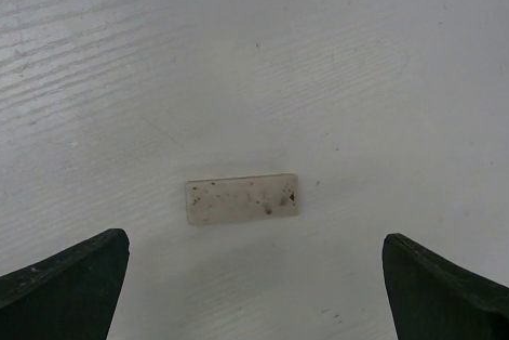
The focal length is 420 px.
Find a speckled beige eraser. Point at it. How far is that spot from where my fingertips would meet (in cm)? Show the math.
Where the fingertips would meet: pixel (252, 240), depth ≈ 14.9 cm
Speckled beige eraser: pixel (232, 200), depth ≈ 19.8 cm
Ahead = object depth − fingertip depth = 19.8 − 14.9 = 4.9 cm
Right of the fingertips ≈ -1.1 cm
Down from the fingertips ≈ -1.3 cm
Straight-line distance = √(ahead² + right² + down²) = √(4.9² + (-1.1)² + (-1.3)²) = 5.2 cm
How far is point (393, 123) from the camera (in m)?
0.225
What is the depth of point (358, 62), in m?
0.217
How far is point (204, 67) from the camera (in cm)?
20.0
